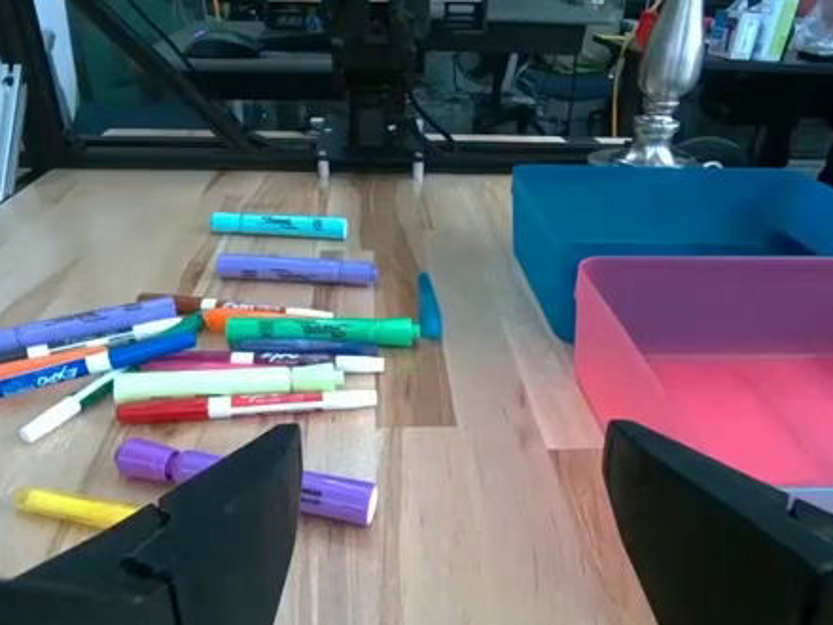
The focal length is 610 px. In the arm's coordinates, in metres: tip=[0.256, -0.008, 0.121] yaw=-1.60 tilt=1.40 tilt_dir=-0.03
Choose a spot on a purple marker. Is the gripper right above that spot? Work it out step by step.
Purple marker: pixel (103, 321)
Where the gripper would land: below the image
Gap right in the image ≈ -0.197 m
Gap up in the image ≈ 0.249 m
Image right, in the arm's axes = (cos(yaw), sin(yaw)) = (cos(-1.60), sin(-1.60)) = (-0.029, -1.000)
Image up, in the arm's axes = (-sin(yaw), cos(yaw)) = (1.000, -0.029)
Move = gap right · image right + gap up · image up = -0.197 · (-0.029, -1.000) + 0.249 · (1.000, -0.029) = (0.255, 0.190) m
Goal = tip + move = (0.256, -0.008) + (0.255, 0.190) = (0.511, 0.182) m
Distance to move = √(0.255² + 0.190²) = 0.318 m
Lined up (within 0.02 m)? 0.318 ≥ 0.02, so no
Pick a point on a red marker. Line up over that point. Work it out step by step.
Red marker: pixel (226, 406)
Where the gripper would land: below the image
Gap right in the image ≈ -0.103 m
Gap up in the image ≈ 0.177 m
Image right, in the arm's axes = (cos(yaw), sin(yaw)) = (cos(-1.60), sin(-1.60)) = (-0.029, -1.000)
Image up, in the arm's axes = (-sin(yaw), cos(yaw)) = (1.000, -0.029)
Move = gap right · image right + gap up · image up = -0.103 · (-0.029, -1.000) + 0.177 · (1.000, -0.029) = (0.180, 0.098) m
Goal = tip + move = (0.256, -0.008) + (0.180, 0.098) = (0.436, 0.090) m
Distance to move = √(0.180² + 0.098²) = 0.205 m
Lined up before the move (within 0.02 m)? 0.205 ≥ 0.02, so no
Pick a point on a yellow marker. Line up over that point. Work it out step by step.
Yellow marker: pixel (48, 502)
Where the gripper would land: below the image
Gap right in the image ≈ -0.165 m
Gap up in the image ≈ 0.109 m
Image right, in the arm's axes = (cos(yaw), sin(yaw)) = (cos(-1.60), sin(-1.60)) = (-0.029, -1.000)
Image up, in the arm's axes = (-sin(yaw), cos(yaw)) = (1.000, -0.029)
Move = gap right · image right + gap up · image up = -0.165 · (-0.029, -1.000) + 0.109 · (1.000, -0.029) = (0.114, 0.162) m
Goal = tip + move = (0.256, -0.008) + (0.114, 0.162) = (0.370, 0.154) m
Distance to move = √(0.114² + 0.162²) = 0.198 m
Lined up before the move (within 0.02 m)? 0.198 ≥ 0.02, so no
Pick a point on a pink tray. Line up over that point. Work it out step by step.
Pink tray: pixel (801, 362)
Where the gripper would land: below the image
Gap right in the image ≈ 0.245 m
Gap up in the image ≈ 0.243 m
Image right, in the arm's axes = (cos(yaw), sin(yaw)) = (cos(-1.60), sin(-1.60)) = (-0.029, -1.000)
Image up, in the arm's axes = (-sin(yaw), cos(yaw)) = (1.000, -0.029)
Move = gap right · image right + gap up · image up = 0.245 · (-0.029, -1.000) + 0.243 · (1.000, -0.029) = (0.236, -0.252) m
Goal = tip + move = (0.256, -0.008) + (0.236, -0.252) = (0.492, -0.260) m
Distance to move = √(0.236² + (-0.252)²) = 0.345 m
Lined up before the move (within 0.02 m)? 0.345 ≥ 0.02, so no
